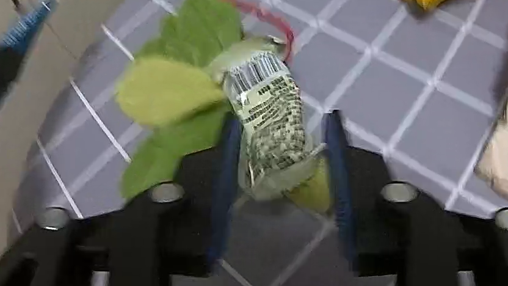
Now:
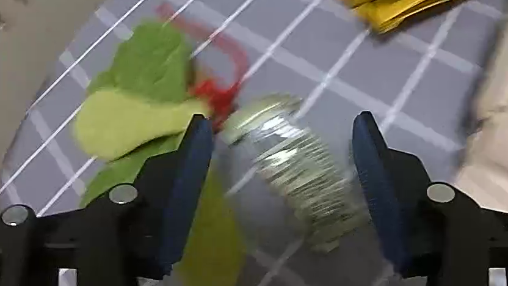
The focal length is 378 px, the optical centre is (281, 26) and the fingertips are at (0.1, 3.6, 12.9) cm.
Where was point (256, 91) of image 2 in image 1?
[305, 63]
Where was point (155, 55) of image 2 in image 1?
[205, 26]
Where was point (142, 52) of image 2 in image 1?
[192, 23]
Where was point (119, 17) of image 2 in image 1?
out of view
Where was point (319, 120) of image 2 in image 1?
[367, 87]
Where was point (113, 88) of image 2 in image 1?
[162, 57]
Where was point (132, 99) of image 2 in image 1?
[183, 67]
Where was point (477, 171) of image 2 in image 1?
out of view
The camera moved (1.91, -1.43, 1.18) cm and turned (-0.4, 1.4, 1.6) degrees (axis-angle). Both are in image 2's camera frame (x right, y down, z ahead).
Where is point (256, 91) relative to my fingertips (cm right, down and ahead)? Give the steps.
Same point in image 1: (305, 63)
Lens distortion: small
Corrected for the turn = (305, 63) rotated by (0.4, -1.4, -1.6) degrees = (297, 60)
Parallax in x = 297 - 256 = 41 px
Pixels from centre = 297 - 281 = 16 px
Depth = (focal length * move right - pixels from centre * move ahead) / parallax = (378 * 1.91 - 16 * 1.18) / 41 = (721.98 - 18.88) / 41 = 703.1 / 41 = 17.1 cm
Right of the camera = (x - centre x) * depth / focal length = (256 - 281) * 17.1 / 378 = -1.1 cm
Down from the camera = (y - centre y) * depth / focal length = (91 - 26) * 17.1 / 378 = 2.9 cm
Offset = (right, down, depth) - fingertips = (-1.1, 2.9, 17.1) - (0.1, 3.6, 12.9) = (-1.2, -0.7, 4.2) cm
Is that point where the fingertips would close? no
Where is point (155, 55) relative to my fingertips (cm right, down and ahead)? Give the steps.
Same point in image 1: (205, 26)
Lens distortion: too large to triangulate
Depth by eye ~ 17.8 cm
Right of the camera ~ -6.2 cm
Down from the camera ~ 1.4 cm
Offset = (right, down, depth) - fingertips = (-6.2, 1.4, 17.8) - (0.1, 3.6, 12.9) = (-6.3, -2.2, 4.9) cm
Is that point where the fingertips would close? no
